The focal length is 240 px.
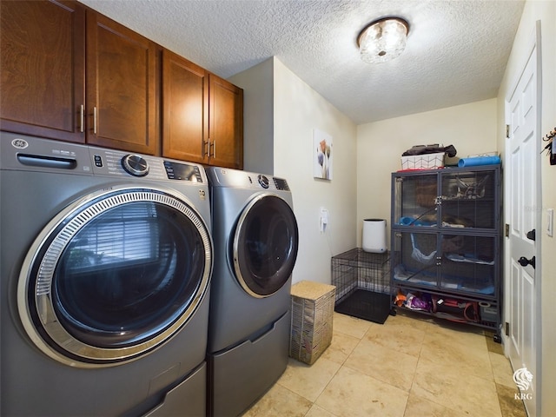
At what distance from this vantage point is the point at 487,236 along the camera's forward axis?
84.7 inches

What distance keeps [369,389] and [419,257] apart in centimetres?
152

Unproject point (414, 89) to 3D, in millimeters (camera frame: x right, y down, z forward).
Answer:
(1330, -1152, 2332)

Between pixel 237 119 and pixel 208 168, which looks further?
pixel 237 119

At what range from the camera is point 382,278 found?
9.95 ft

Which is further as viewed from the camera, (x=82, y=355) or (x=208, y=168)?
(x=208, y=168)

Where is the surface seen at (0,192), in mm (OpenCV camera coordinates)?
(-705, -41, 610)

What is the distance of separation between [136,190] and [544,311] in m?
1.75

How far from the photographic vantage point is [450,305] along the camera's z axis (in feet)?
7.46

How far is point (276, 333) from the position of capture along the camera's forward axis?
150cm

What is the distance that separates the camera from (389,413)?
1.31 meters

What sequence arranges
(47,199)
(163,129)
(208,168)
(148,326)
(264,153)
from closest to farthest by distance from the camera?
1. (47,199)
2. (148,326)
3. (208,168)
4. (163,129)
5. (264,153)

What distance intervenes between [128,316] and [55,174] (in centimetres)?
52

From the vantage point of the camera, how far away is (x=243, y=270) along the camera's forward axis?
4.00ft

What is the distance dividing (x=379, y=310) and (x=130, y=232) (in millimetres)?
2531

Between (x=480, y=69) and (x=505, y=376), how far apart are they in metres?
2.30

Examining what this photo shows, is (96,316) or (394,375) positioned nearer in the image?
(96,316)

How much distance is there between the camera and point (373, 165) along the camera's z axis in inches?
126

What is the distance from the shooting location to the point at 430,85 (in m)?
2.25

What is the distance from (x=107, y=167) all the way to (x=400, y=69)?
7.33ft

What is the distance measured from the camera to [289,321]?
66.3 inches

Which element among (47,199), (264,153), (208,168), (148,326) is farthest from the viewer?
(264,153)

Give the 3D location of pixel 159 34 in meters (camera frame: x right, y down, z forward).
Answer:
(-0.80, -1.17, 1.62)
